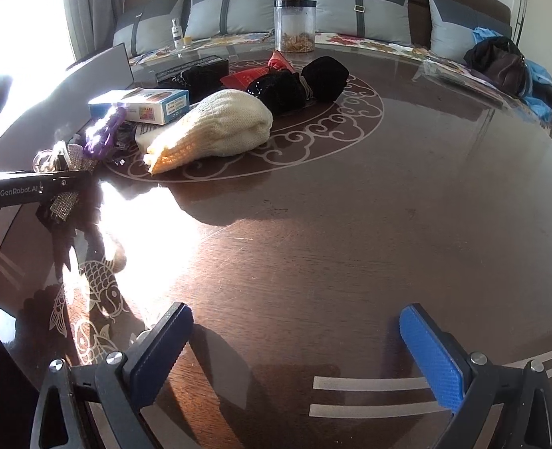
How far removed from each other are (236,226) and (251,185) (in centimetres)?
3.5

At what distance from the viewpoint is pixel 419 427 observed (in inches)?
2.73

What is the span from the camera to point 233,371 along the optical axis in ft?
0.32

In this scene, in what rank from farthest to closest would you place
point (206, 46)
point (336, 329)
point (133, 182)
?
point (206, 46)
point (133, 182)
point (336, 329)

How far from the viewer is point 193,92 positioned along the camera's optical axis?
255 millimetres

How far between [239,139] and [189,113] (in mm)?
49

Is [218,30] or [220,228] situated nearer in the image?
[220,228]

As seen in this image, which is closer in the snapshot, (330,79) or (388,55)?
(330,79)

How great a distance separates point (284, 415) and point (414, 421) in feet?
0.20

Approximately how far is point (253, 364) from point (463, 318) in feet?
0.38

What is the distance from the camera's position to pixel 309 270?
0.13m

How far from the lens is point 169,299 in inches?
4.75

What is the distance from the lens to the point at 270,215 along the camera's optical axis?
0.493 feet

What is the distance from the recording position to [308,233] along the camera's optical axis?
141mm

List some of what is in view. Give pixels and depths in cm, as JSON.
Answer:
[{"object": "round brown table", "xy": [331, 219], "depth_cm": 14.6}]

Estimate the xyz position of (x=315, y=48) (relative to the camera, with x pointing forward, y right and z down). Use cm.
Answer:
(42.6, 7.6, -38.0)

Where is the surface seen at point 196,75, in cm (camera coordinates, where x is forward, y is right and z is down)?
(24.6, -9.9, -17.9)

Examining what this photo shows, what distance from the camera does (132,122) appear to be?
206 millimetres
